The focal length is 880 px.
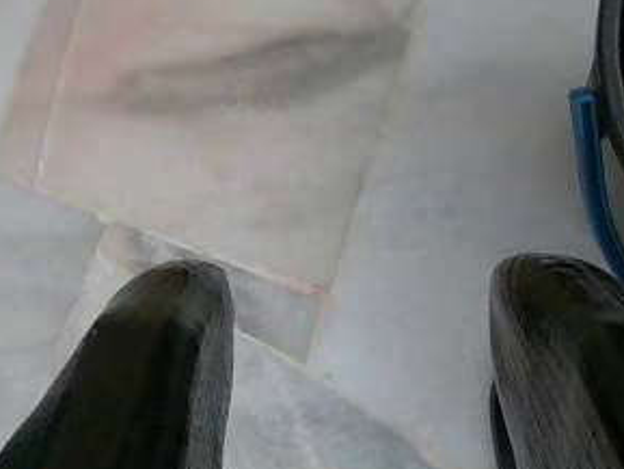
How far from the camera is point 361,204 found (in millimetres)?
684

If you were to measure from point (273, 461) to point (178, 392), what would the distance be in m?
0.617

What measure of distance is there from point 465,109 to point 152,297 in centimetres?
62.3

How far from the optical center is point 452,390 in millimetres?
651

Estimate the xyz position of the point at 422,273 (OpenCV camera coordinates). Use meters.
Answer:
(0.083, 0.030, 0.668)

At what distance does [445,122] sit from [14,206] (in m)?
0.366

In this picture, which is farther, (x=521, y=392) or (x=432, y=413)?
(x=432, y=413)

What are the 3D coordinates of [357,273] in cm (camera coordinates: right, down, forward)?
(3.4, 3.0, 67.6)

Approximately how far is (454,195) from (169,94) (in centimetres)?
24.9

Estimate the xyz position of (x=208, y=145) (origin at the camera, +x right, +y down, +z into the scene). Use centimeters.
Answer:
(-8.5, -7.2, 71.3)

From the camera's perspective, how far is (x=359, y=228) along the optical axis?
68.2 centimetres

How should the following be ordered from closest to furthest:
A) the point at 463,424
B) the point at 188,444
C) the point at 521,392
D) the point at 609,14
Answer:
the point at 188,444
the point at 521,392
the point at 609,14
the point at 463,424

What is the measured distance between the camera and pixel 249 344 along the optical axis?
682 mm

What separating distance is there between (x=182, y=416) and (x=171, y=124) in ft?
2.198

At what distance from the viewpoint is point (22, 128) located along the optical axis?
2.443ft

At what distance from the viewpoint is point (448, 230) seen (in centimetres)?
67.0

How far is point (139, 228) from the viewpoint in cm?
71.3

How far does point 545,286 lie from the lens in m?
0.090

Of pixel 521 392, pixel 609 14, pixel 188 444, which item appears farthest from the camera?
pixel 609 14

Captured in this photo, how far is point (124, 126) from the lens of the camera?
72.7 cm

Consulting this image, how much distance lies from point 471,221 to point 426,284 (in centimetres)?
5.9

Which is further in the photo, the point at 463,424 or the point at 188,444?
the point at 463,424
